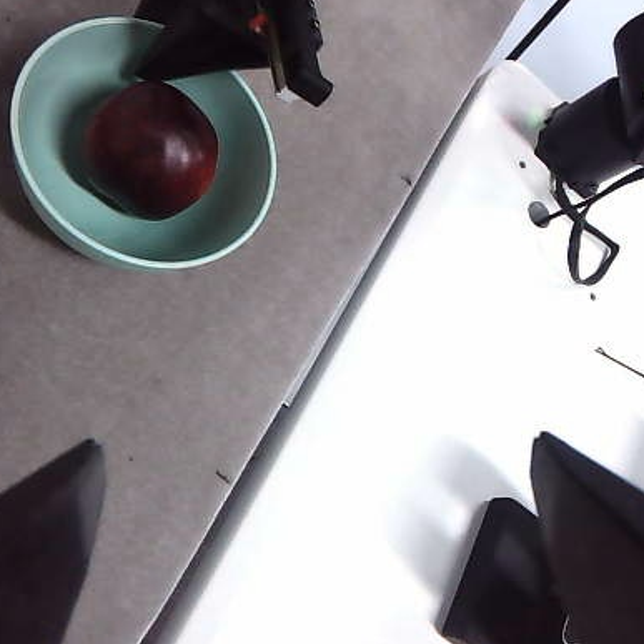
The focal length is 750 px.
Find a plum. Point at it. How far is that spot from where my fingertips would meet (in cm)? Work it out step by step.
Where the fingertips would meet: pixel (326, 457), depth ~ 12.3 cm
Plum: pixel (152, 148), depth ~ 33.4 cm
Ahead = object depth - fingertip depth = 33.4 - 12.3 = 21.1 cm
Right of the fingertips ~ -7.5 cm
Down from the fingertips ~ -8.6 cm
Distance = sqrt(ahead**2 + right**2 + down**2) = sqrt(21.1**2 + (-7.5)**2 + (-8.6)**2) = 24.0 cm
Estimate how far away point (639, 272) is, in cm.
56.4
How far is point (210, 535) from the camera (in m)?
0.36
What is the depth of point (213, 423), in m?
0.37
